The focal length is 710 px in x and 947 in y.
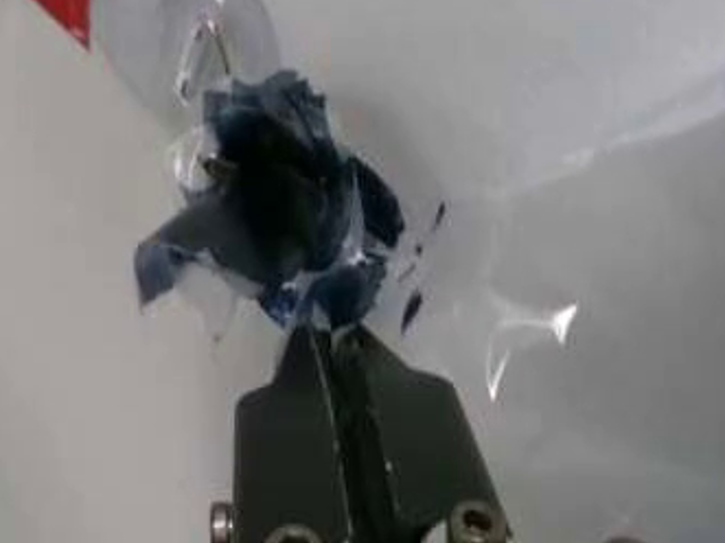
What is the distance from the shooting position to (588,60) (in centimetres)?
16.3

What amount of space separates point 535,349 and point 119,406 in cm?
18.0

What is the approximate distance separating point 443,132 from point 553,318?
1.77 inches

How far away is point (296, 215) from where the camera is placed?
151mm

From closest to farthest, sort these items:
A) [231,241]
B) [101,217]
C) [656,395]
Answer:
[231,241], [656,395], [101,217]

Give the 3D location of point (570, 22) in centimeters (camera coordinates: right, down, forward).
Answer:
(4.2, -3.9, 16.2)

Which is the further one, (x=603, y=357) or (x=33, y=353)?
(x=33, y=353)

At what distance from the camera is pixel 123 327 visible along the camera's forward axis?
0.889 feet

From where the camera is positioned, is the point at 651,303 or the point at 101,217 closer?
the point at 651,303

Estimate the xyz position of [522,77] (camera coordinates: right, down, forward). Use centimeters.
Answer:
(3.5, -3.2, 17.1)

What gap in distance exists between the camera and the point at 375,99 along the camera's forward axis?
0.188 m

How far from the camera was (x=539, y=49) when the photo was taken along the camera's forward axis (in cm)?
16.7

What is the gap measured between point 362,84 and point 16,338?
20.9cm

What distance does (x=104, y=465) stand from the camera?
0.317m

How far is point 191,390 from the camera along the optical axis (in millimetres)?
267

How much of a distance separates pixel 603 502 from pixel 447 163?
0.272 ft

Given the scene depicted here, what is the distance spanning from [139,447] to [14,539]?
0.166 metres

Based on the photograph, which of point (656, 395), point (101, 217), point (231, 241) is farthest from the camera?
point (101, 217)

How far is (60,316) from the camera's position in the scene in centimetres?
28.8

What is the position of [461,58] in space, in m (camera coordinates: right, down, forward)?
(0.022, -0.037, 0.175)

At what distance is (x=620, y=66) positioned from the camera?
16.1cm

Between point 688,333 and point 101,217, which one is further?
point 101,217

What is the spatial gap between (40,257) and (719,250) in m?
0.234
